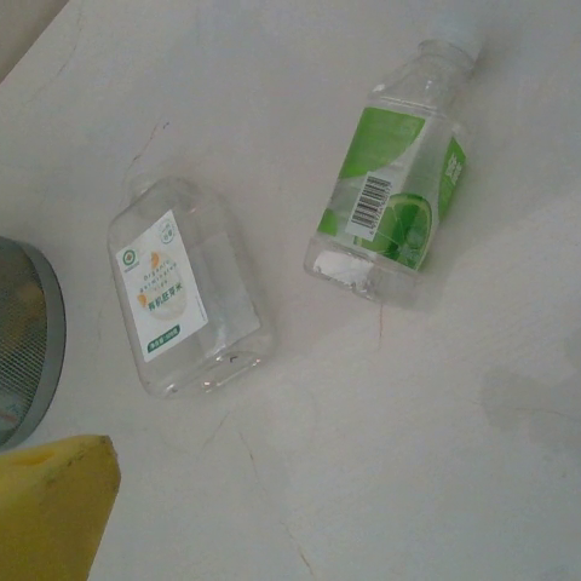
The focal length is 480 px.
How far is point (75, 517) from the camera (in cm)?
8.2
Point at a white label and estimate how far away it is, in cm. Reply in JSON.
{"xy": [162, 295], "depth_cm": 31.5}
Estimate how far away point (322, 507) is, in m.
0.300
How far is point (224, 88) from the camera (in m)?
0.381
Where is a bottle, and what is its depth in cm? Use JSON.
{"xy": [197, 332], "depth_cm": 29.6}
